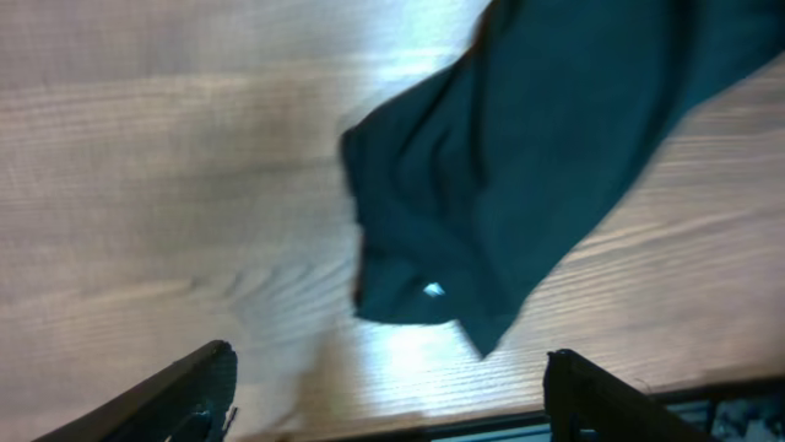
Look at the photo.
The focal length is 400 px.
- the shirt located at column 528, row 160 forward distance from tips along the gripper's pointing direction: 236 mm
- the shirt located at column 528, row 160 left or right of hand: Right
